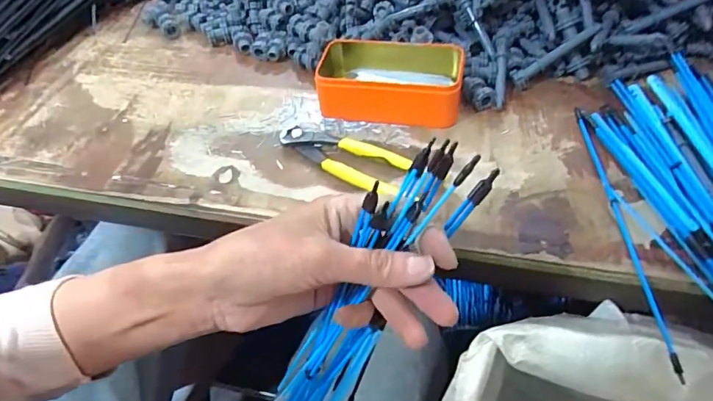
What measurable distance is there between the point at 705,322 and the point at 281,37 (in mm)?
496

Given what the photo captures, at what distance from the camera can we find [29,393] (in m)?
0.286

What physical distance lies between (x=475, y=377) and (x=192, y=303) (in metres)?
0.208

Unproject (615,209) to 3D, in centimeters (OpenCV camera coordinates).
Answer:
(20.7, 0.7, 38.0)

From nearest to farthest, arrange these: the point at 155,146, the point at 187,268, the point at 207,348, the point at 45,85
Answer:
1. the point at 187,268
2. the point at 155,146
3. the point at 45,85
4. the point at 207,348

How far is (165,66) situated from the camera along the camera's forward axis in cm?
57.6

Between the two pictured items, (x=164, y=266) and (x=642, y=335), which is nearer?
(x=164, y=266)

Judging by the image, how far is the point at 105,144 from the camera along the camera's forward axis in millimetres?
493

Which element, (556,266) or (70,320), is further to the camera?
(556,266)

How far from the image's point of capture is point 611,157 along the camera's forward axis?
421 millimetres

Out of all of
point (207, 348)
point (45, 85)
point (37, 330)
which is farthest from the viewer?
point (207, 348)

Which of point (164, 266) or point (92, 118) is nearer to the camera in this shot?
point (164, 266)

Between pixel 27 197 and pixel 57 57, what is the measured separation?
22.8cm

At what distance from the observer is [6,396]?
285 millimetres

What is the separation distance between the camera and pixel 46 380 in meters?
0.281

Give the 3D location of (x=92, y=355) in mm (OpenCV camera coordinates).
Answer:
(-152, 90, 275)

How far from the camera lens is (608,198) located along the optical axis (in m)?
0.390

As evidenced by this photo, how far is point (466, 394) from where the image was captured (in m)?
0.337

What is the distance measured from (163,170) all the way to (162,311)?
23.6 centimetres

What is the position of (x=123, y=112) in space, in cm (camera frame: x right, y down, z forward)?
(-25.7, -9.7, 52.4)

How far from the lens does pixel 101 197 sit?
1.478 feet

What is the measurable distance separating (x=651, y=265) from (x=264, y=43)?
17.63 inches

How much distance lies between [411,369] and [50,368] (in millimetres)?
259
